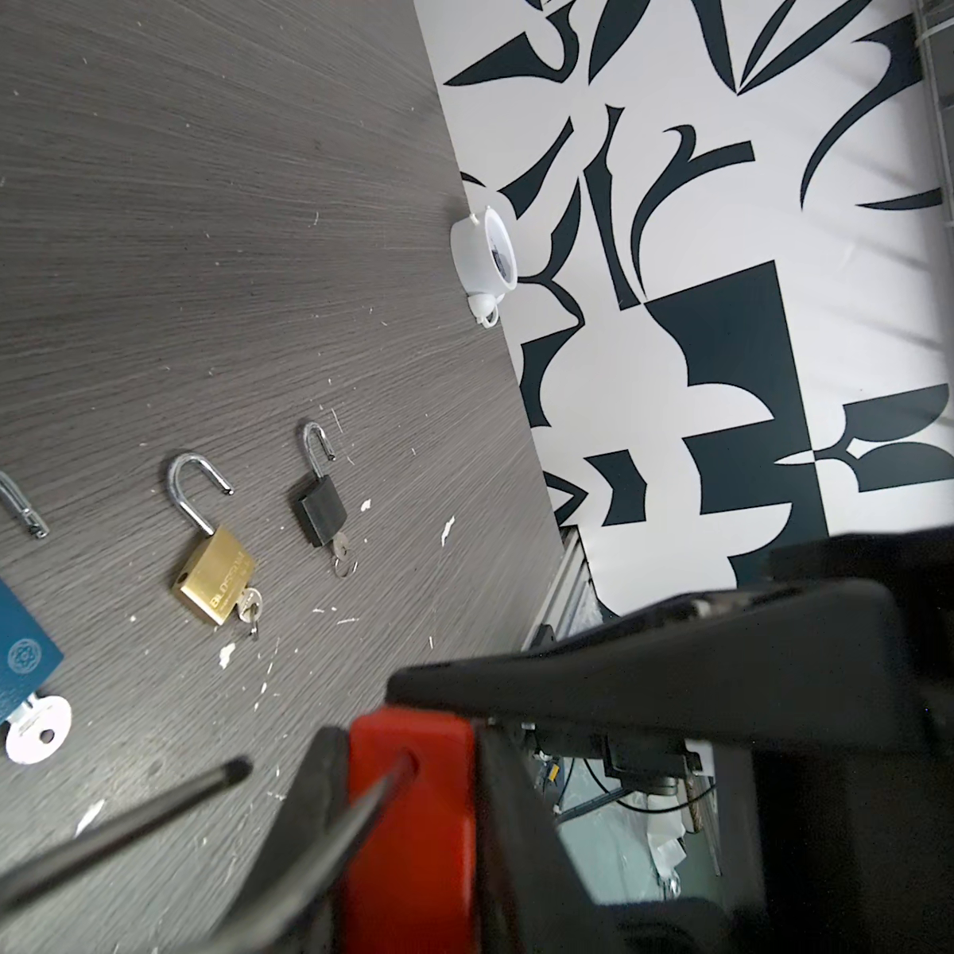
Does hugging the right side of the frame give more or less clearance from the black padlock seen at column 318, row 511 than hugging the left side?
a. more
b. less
a.
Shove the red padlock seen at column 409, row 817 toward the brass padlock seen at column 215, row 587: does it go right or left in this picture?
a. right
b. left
b.
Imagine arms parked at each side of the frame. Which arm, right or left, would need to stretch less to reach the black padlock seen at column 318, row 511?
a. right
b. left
b.
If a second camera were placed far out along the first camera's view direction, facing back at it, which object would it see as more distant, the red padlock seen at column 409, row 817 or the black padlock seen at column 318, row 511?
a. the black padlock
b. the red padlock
b.
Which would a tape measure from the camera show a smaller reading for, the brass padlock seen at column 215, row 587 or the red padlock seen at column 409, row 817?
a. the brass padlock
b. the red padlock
b.
